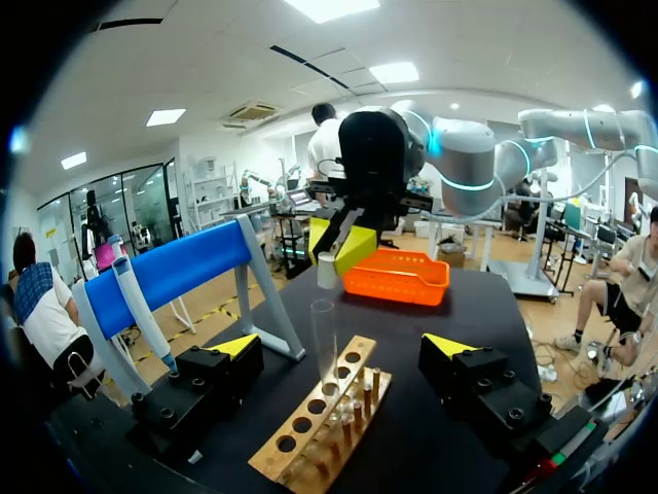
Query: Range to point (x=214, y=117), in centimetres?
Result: Point (x=214, y=117) sits about 300.2 centimetres away.
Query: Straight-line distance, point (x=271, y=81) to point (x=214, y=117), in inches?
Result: Close to 63.3 inches.
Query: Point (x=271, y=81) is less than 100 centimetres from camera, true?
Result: no
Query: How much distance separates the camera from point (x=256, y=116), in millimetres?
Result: Looks like 3505 millimetres.
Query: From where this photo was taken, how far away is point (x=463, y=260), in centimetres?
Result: Close to 206.4 centimetres.
